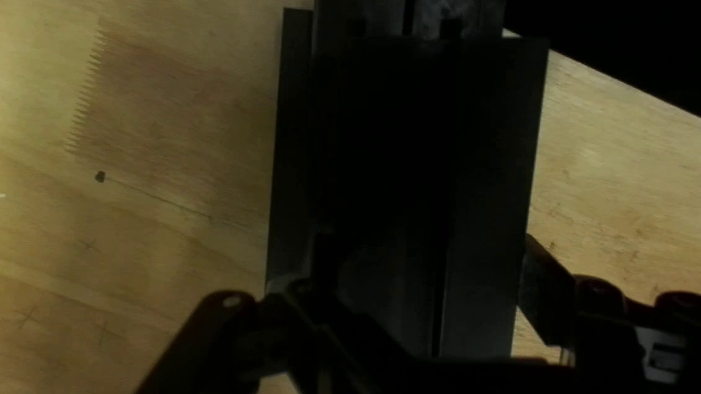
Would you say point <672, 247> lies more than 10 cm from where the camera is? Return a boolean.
true
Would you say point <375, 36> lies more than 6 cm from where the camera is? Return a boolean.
true
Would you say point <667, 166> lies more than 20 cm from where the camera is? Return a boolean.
true
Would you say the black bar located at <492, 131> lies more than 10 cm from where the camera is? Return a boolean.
true
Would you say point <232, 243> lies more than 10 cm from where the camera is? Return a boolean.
true
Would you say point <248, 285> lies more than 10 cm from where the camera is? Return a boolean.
true
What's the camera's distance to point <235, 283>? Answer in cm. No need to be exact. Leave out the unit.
26
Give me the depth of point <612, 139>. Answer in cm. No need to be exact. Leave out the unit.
24
